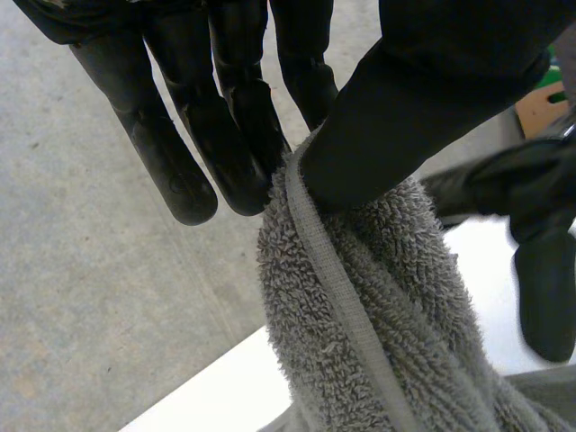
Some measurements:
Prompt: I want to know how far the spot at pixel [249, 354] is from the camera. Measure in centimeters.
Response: 65.1 centimeters.

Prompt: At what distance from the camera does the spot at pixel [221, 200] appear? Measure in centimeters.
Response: 71.6 centimeters.

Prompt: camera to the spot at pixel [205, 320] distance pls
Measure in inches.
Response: 27.0 inches.

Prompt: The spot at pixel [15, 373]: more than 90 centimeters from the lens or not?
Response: No.

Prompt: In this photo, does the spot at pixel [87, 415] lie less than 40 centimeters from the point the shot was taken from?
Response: No.

